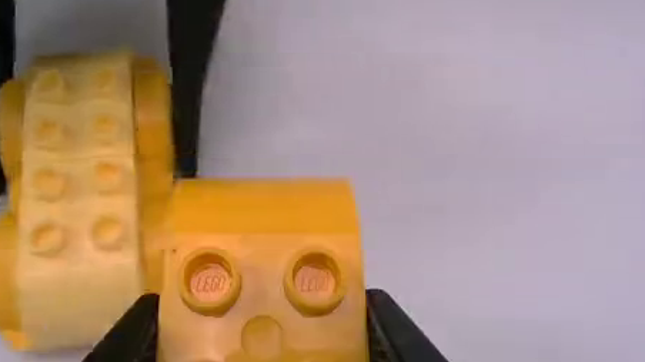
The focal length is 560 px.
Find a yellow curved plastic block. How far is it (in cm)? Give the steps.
Location: (261, 355)
Opposite edges: (160, 317), (364, 317)
Size in the image = 364 - 160 = 204 px
Actual size ~ 3.1 cm
Distance = focal length * actual size / size in the image = 560 * 3.1 / 204 = 8.5 cm
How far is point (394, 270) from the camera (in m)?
0.201
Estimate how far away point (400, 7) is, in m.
0.262
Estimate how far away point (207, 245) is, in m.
0.091
